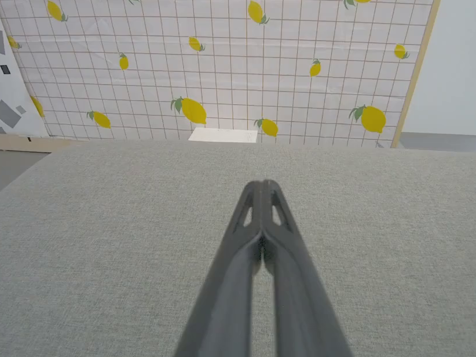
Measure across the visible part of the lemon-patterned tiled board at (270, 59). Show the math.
Actual size ~ 125.4 cm
Edges: (17, 59), (417, 59)
Apparent size = 417 - 17 = 400 px
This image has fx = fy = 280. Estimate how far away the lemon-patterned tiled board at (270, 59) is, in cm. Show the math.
Depth = focal length * actual size / apparent size = 280 * 125.4 / 400 = 87.8 cm
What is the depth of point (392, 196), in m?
0.319
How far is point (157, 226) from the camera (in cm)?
28.7
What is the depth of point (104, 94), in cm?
94.6
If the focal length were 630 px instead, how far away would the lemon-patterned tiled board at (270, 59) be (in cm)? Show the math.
Depth = focal length * actual size / apparent size = 630 * 125.4 / 400 = 197.5 cm
